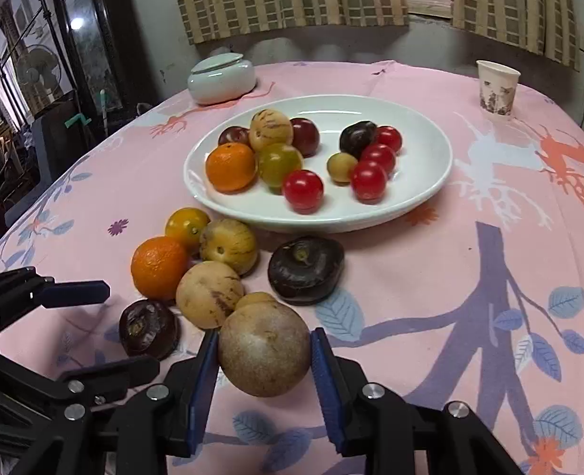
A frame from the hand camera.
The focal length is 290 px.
Quick one: depth of the surface at (202, 72)?
Approximately 0.478 m.

Quick one: depth of the surface at (421, 444)?
Approximately 0.061 m.

Quick one: depth of the surface at (284, 455)?
Approximately 0.112 m.

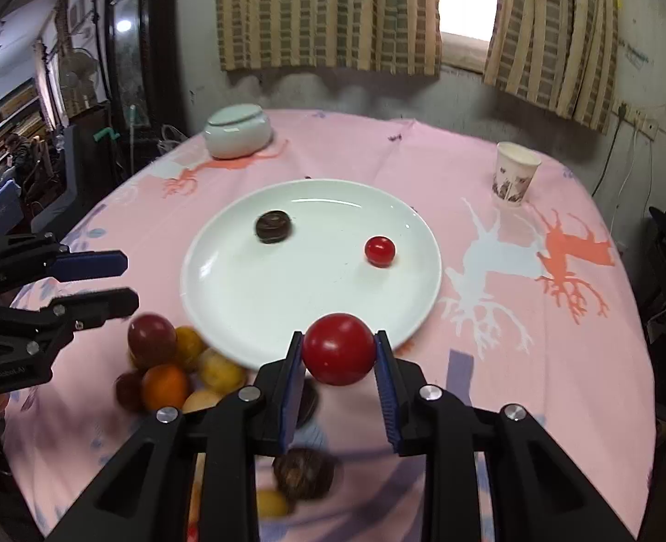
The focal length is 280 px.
Quick one: depth of the surface at (308, 436)?
Approximately 0.187 m.

Quick one: depth of the surface at (249, 234)?
Approximately 0.329 m.

Quick one: depth of the surface at (492, 219)?
Approximately 0.344 m.

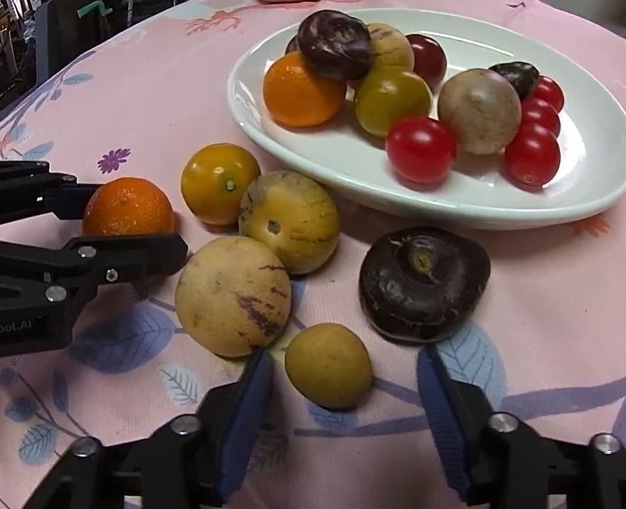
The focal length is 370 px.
Quick one: depth of the surface at (458, 286)?
Approximately 0.115 m.

Quick one: depth of the surface at (607, 28)?
Approximately 0.588 m.

Quick one: depth of the surface at (61, 408)?
Approximately 0.118 m.

